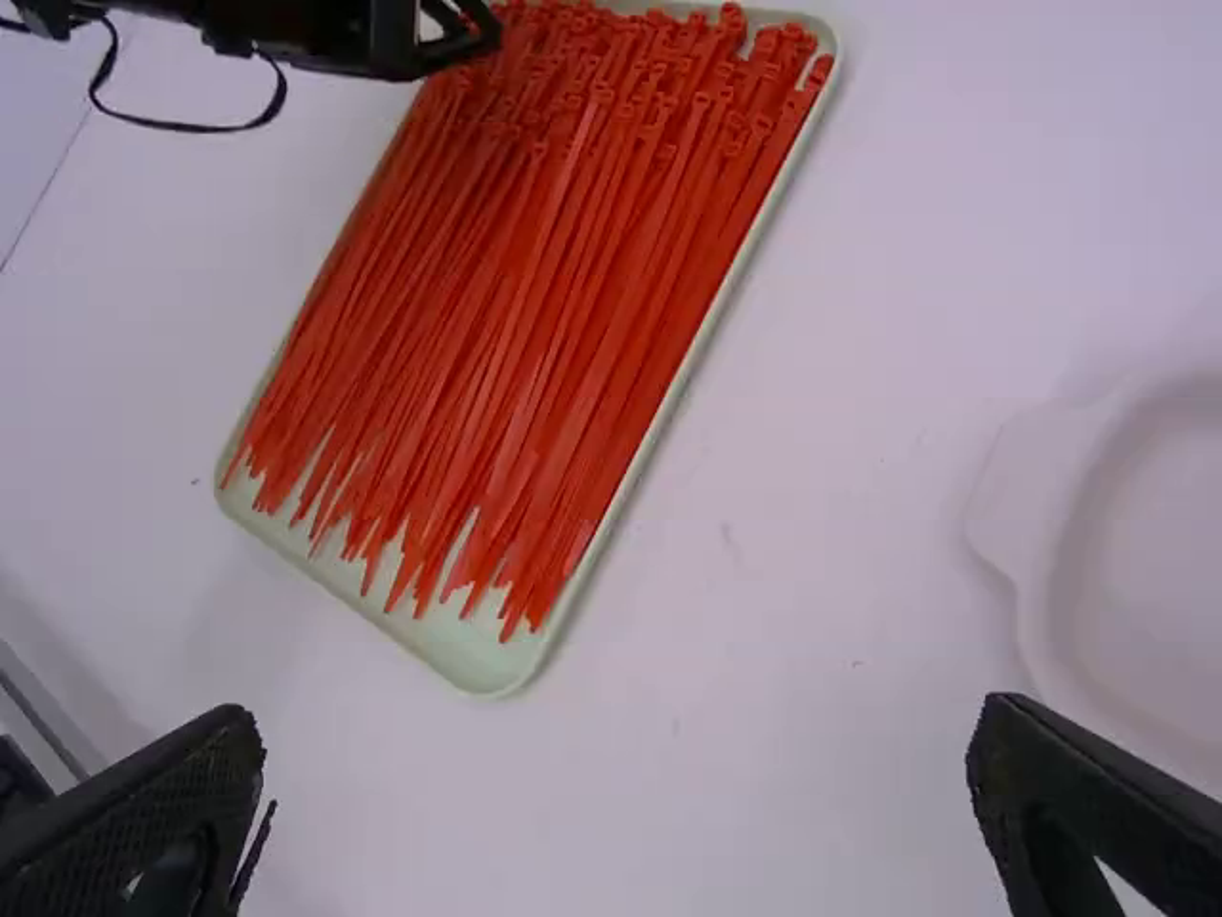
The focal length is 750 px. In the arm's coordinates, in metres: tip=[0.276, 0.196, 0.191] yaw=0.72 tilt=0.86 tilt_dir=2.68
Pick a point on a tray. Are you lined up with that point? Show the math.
Tray: pixel (464, 650)
Spot straight below the gripper: (852, 723)
Gap right in the image: about -0.179 m
Gap up in the image: about 0.034 m
Image right, in the arm's axes = (cos(yaw), sin(yaw)) = (cos(0.72), sin(0.72)) = (0.752, 0.659)
Image up, in the arm's axes = (-sin(yaw), cos(yaw)) = (-0.659, 0.752)
Move = gap right * image right + gap up * image up = -0.179 * (0.752, 0.659) + 0.034 * (-0.659, 0.752) = (-0.157, -0.092) m
Target = tip + move = (0.276, 0.196) + (-0.157, -0.092) = (0.119, 0.104) m
Length of the move = sqrt((-0.157)^2 + (-0.092)^2) = 0.182 m
Lined up (within 0.02 m)? 0.182 >= 0.02, so no
